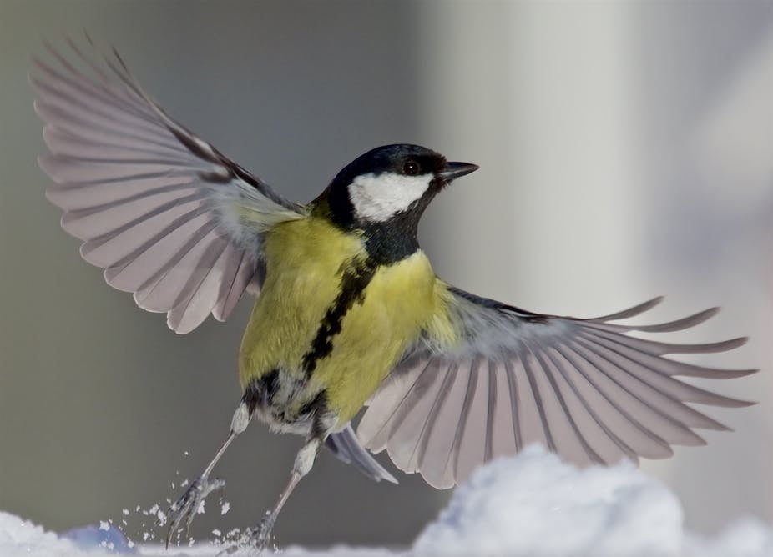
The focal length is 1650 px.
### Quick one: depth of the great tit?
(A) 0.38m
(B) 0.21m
(A) 0.38m

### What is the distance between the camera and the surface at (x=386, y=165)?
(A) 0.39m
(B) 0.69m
(A) 0.39m

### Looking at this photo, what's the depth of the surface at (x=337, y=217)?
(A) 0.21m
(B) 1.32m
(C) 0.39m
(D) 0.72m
(C) 0.39m

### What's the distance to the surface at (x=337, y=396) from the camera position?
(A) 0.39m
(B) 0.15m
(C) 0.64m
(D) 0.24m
(A) 0.39m

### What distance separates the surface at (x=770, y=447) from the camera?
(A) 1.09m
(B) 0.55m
(B) 0.55m

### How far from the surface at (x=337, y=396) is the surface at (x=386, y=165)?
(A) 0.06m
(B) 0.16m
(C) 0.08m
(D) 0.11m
(A) 0.06m

